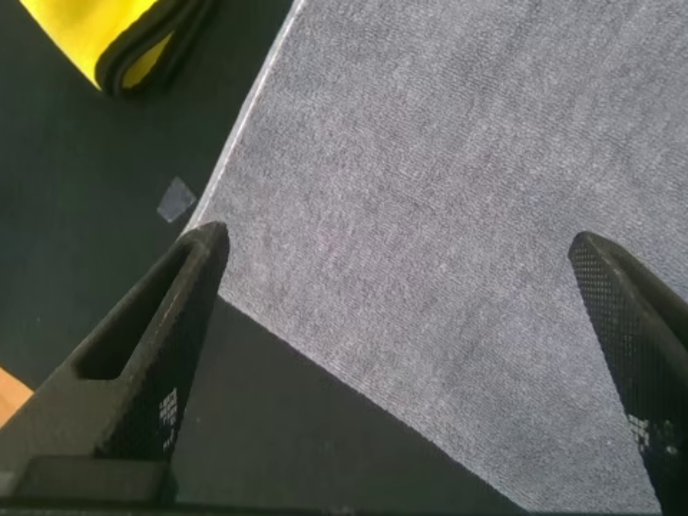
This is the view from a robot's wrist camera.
The image puts the grey towel located at x=506, y=187 at a depth of 22.1 cm.
As the crow flies, pixel x=541, y=158 to the grey towel located at x=506, y=187 is 2.0 cm.
The image puts pixel x=687, y=222 at a depth of 19.6 cm.
Looking at pixel x=390, y=406 and pixel x=671, y=103, the one further back is pixel x=390, y=406.
Judging by eye, pixel x=541, y=158 is 21.3 cm from the camera.
